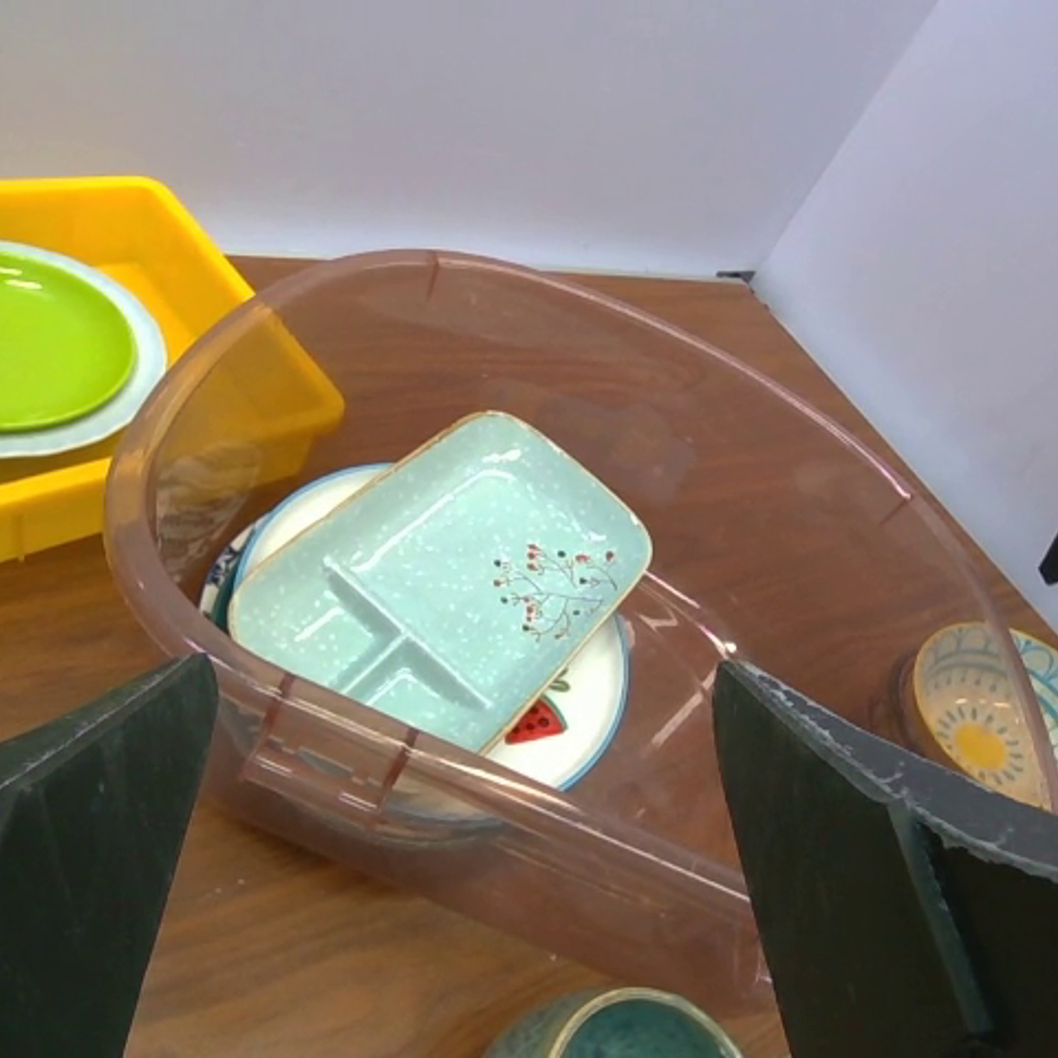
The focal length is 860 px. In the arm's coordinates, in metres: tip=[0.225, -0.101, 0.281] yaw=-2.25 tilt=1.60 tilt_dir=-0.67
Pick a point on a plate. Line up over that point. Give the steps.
Plate: pixel (441, 596)
Spot straight below the gripper: (243, 1049)
Error right in the image ≈ 0.052 m
Error up in the image ≈ 0.195 m
Image right, in the arm's axes = (cos(yaw), sin(yaw)) = (cos(-2.25), sin(-2.25)) = (-0.628, -0.778)
Image up, in the arm's axes = (-sin(yaw), cos(yaw)) = (0.778, -0.628)
Move = error right · image right + error up · image up = 0.052 · (-0.628, -0.778) + 0.195 · (0.778, -0.628) = (0.119, -0.163) m
Goal = tip + move = (0.225, -0.101) + (0.119, -0.163) = (0.344, -0.264) m
Distance to move = √(0.119² + (-0.163)²) = 0.202 m
Lined up to begin with (within 0.02 m)? 0.202 ≥ 0.02, so no
